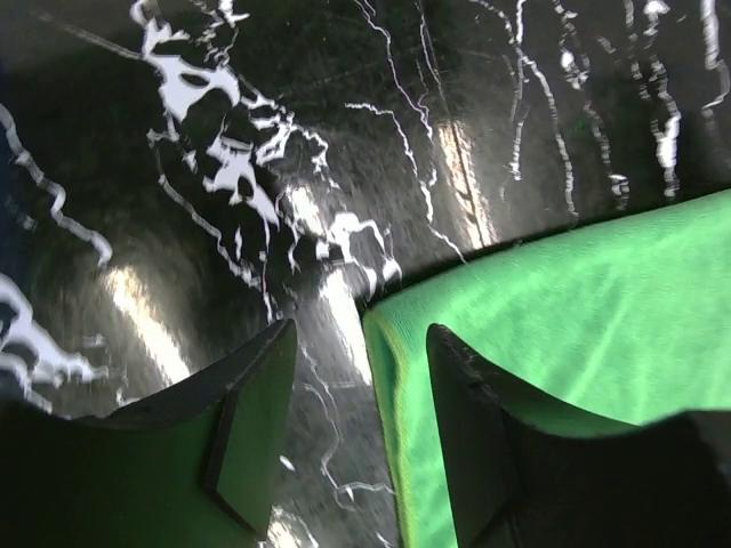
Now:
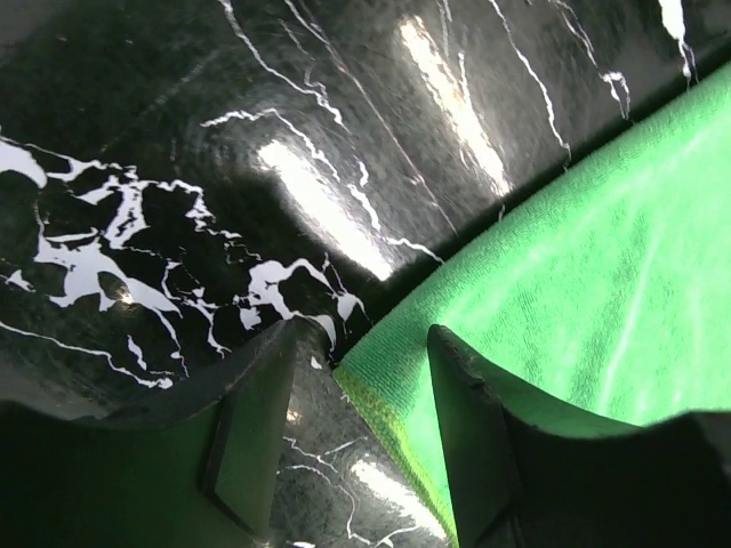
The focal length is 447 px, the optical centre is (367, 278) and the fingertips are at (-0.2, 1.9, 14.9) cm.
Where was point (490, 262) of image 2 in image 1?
[503, 271]
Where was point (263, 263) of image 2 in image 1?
[346, 213]
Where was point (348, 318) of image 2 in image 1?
[388, 279]
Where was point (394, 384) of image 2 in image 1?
[408, 334]
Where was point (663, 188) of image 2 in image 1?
[636, 270]
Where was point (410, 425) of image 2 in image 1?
[411, 376]
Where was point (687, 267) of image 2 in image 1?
[642, 342]
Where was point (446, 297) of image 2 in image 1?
[465, 284]
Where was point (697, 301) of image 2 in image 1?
[644, 375]
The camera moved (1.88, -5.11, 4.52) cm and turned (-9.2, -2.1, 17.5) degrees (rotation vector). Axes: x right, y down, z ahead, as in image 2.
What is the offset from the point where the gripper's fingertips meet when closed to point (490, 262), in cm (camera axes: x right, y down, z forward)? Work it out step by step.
Match in image 1: (503, 271)
Lens distortion: small
Without the rotation = (503, 271) rotated by (9.2, 2.1, -17.5) degrees = (504, 154)
Parallax in y = 154 − 262 = -108 px
Pixels from centre = 154 − 278 = -124 px
Depth = (focal length × move down − pixels from centre × move ahead) / parallax = (447 × (-5.11) − (-124) × 4.52) / (-108) = (-2284.17 − (-560.48)) / (-108) = -1723.69 / (-108) = 16.0 cm
Right of the camera = (x − centre x) × depth / focal length = (490 − 367) × 16.0 / 447 = 4.4 cm
Down from the camera = (y − centre y) × depth / focal length = (262 − 278) × 16.0 / 447 = -0.6 cm
From the fingertips = (right, down, depth) − fingertips = (4.4, -0.6, 16.0) − (-0.2, 1.9, 14.9) = (4.6, -2.5, 1.1) cm
If I closed now, would that point be between the fingertips? no
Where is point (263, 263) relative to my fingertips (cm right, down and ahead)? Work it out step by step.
Match in image 1: (346, 213)
Lens distortion: small
Without the rotation = (346, 213) rotated by (9.2, 2.1, -17.5) degrees = (331, 146)
Parallax in y = 146 − 263 = -117 px
Pixels from centre = 146 − 278 = -132 px
Depth = (focal length × move down − pixels from centre × move ahead) / parallax = (447 × (-5.11) − (-132) × 4.52) / (-117) = (-2284.17 − (-596.64)) / (-117) = -1687.53 / (-117) = 14.4 cm
Right of the camera = (x − centre x) × depth / focal length = (263 − 367) × 14.4 / 447 = -3.4 cm
Down from the camera = (y − centre y) × depth / focal length = (263 − 278) × 14.4 / 447 = -0.5 cm
From the fingertips = (right, down, depth) − fingertips = (-3.4, -0.5, 14.4) − (-0.2, 1.9, 14.9) = (-3.2, -2.4, -0.5) cm
If I closed now, would that point be between the fingertips? no
